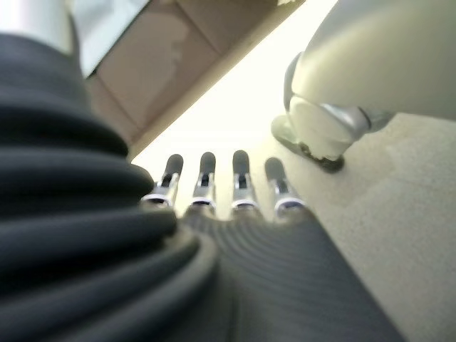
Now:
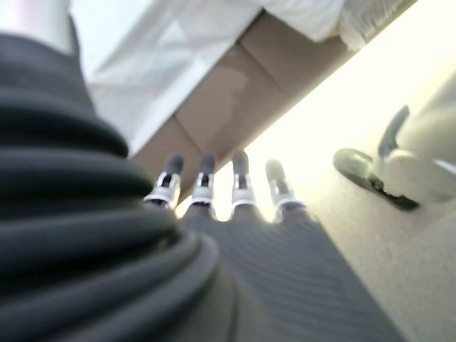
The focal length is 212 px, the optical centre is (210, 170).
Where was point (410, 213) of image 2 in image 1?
[334, 175]
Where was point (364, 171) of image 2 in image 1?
[295, 137]
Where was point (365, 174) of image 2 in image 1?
[296, 139]
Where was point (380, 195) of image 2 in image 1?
[309, 159]
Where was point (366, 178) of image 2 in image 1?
[297, 143]
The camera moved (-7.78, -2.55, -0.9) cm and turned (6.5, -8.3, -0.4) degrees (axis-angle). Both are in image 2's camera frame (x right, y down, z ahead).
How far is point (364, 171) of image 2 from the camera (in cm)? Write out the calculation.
Same point in image 1: (295, 137)
Lens distortion: small
Without the rotation = (295, 137) rotated by (-6.5, 8.3, 0.4) degrees = (332, 161)
Disparity in x = 332 - 364 = -32 px
Pixels from centre = 332 - 210 = 122 px
Depth = (focal length · move right - pixels from centre · move ahead) / disparity = (212 · (-7.78) - 122 · (-0.9)) / (-32) = (-1649.36 - (-109.8)) / (-32) = -1539.56 / (-32) = 48.1 cm
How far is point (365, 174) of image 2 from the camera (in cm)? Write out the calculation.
Same point in image 1: (296, 139)
Lens distortion: small
Without the rotation = (296, 139) rotated by (-6.5, 8.3, 0.4) degrees = (333, 163)
Disparity in x = 333 - 365 = -32 px
Pixels from centre = 333 - 210 = 123 px
Depth = (focal length · move right - pixels from centre · move ahead) / disparity = (212 · (-7.78) - 123 · (-0.9)) / (-32) = (-1649.36 - (-110.7)) / (-32) = -1538.66 / (-32) = 48.1 cm
